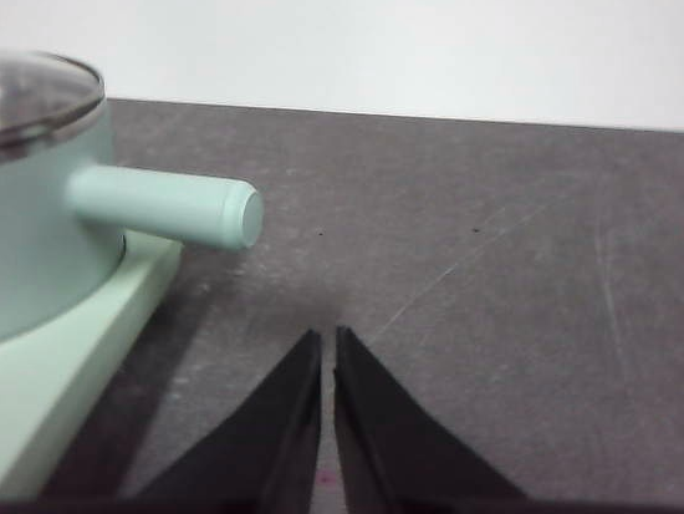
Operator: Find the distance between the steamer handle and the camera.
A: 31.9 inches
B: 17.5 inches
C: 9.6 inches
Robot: C: 9.6 inches
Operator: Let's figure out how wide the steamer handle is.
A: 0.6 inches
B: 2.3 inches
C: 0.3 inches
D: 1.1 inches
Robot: D: 1.1 inches
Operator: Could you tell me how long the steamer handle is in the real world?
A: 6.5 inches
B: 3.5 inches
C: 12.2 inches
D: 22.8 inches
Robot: B: 3.5 inches
